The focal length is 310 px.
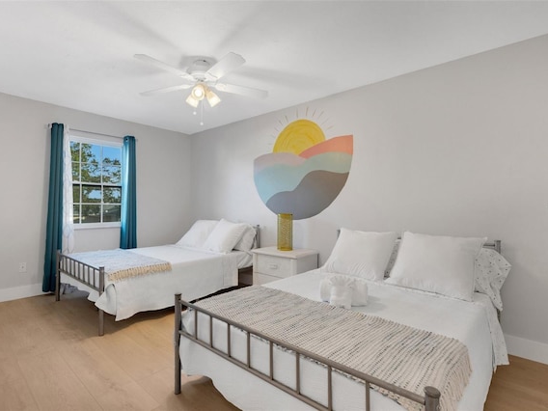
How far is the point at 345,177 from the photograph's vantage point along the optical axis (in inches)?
129

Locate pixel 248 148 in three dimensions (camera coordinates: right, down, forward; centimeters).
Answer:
(-35, -79, 427)

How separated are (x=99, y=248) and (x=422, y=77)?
436 centimetres

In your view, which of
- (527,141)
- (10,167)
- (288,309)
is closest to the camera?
(288,309)

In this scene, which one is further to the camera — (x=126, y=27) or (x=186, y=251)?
(x=186, y=251)

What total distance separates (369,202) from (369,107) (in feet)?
3.11

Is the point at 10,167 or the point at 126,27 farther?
the point at 10,167

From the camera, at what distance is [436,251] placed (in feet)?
7.26

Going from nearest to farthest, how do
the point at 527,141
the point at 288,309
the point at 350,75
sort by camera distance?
1. the point at 288,309
2. the point at 527,141
3. the point at 350,75

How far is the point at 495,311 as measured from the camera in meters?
2.05

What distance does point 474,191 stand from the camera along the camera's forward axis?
2.50m

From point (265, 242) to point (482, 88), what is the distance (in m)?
2.77

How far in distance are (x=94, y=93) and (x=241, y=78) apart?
1.70 m

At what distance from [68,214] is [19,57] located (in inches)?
75.6

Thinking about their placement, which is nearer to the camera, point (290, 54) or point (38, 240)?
point (290, 54)

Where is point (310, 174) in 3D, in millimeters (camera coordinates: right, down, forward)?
(419, -363, 3586)

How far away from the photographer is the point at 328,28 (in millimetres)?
2107

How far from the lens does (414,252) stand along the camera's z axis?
231 centimetres

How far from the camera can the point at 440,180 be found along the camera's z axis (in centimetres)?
267

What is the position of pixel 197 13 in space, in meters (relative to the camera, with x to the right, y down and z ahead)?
(-0.48, -1.21, 1.95)

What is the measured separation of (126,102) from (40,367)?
9.14 feet

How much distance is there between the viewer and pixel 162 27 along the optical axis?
2102 millimetres

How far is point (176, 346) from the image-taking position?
1.93 meters
